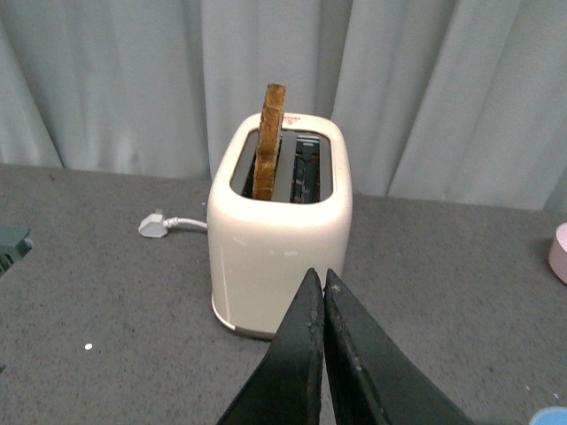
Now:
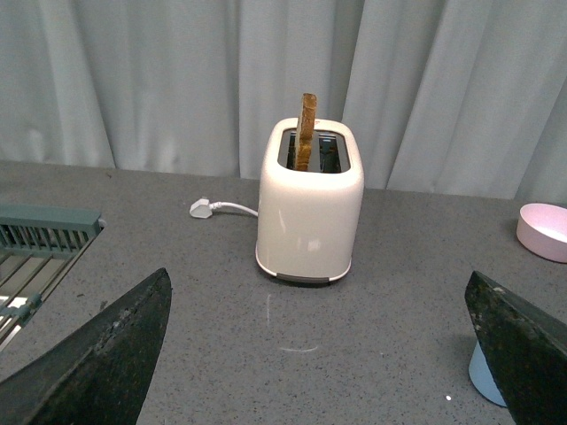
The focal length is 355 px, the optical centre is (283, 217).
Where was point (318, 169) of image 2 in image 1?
[287, 195]
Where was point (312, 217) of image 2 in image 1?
[277, 263]
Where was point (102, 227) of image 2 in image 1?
[29, 248]
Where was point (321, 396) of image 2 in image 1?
out of view
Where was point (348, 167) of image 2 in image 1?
[330, 192]
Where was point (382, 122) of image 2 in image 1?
[383, 116]
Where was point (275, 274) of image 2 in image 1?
[233, 327]
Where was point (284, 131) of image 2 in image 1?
[250, 133]
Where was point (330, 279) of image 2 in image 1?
hidden
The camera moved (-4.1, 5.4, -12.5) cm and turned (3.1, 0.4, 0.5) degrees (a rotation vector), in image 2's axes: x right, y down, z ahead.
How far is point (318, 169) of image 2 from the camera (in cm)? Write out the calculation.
Same point in image 1: (287, 195)
Lens distortion: small
Corrected for the turn = (287, 195) rotated by (-3.1, -0.4, -0.5) degrees = (284, 214)
Shift in y = 214 - 169 = 45 px
Pixels from centre = 214 - 217 = -3 px
Depth = (focal length · move down - pixels from centre · move ahead) / shift = (355 · 5.4 - (-3) · (-12.5)) / 45 = (1917 - 37.5) / 45 = 1879.5 / 45 = 41.8 cm
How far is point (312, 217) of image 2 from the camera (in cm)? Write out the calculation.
Same point in image 1: (277, 263)
Lens distortion: small
Corrected for the turn = (277, 263) rotated by (-3.1, -0.4, -0.5) degrees = (275, 283)
Shift in y = 283 - 217 = 66 px
Pixels from centre = 283 - 217 = 66 px
Depth = (focal length · move down - pixels from centre · move ahead) / shift = (355 · 5.4 - 66 · (-12.5)) / 66 = (1917 - (-825)) / 66 = 2742 / 66 = 41.5 cm
